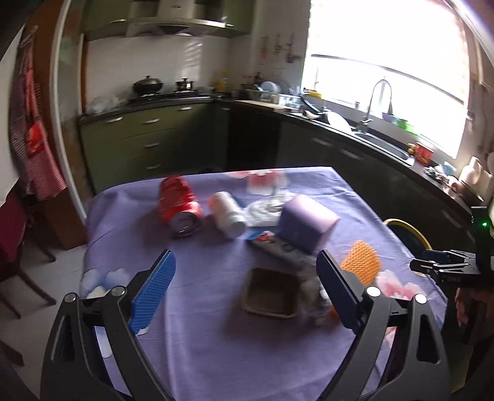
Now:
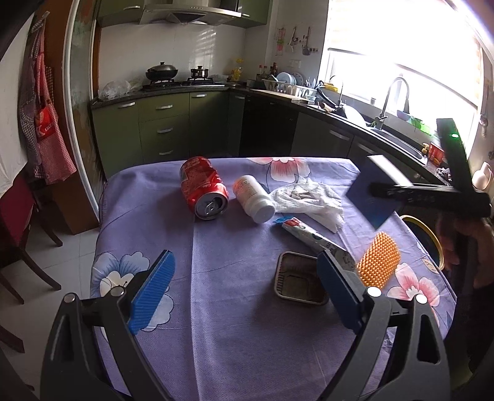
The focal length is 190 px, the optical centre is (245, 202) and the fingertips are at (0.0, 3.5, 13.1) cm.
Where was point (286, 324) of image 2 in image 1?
[255, 337]
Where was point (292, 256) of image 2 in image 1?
[262, 271]
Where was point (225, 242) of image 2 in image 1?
[199, 258]
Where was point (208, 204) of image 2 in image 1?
[182, 222]
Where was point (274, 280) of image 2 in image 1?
[244, 294]
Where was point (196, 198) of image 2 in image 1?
[171, 217]
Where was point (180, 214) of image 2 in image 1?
[157, 231]
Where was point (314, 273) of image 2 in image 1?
[284, 286]
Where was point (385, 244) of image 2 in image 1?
[364, 253]
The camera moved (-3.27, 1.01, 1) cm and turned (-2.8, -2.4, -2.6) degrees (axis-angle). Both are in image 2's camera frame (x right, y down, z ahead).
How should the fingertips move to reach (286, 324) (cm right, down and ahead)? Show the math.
Match in image 1: (255, 337)
Lens distortion: too large to triangulate
Depth by eye ≈ 18.3 cm
Right of the camera ≈ 4.7 cm
Down from the camera ≈ 14.2 cm
From the fingertips = (right, down, depth) − fingertips = (4.7, 14.2, 18.3) − (0.0, 3.5, 13.1) = (4.7, 10.7, 5.2) cm
Between the fingers? no
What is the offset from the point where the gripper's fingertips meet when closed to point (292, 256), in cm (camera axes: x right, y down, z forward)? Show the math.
Match in image 1: (262, 271)
Lens distortion: too large to triangulate
Depth by eye ≈ 23.3 cm
Right of the camera ≈ 6.1 cm
Down from the camera ≈ 7.0 cm
From the fingertips = (right, down, depth) − fingertips = (6.1, 7.0, 23.3) − (0.0, 3.5, 13.1) = (6.1, 3.5, 10.2) cm
Between the fingers? no
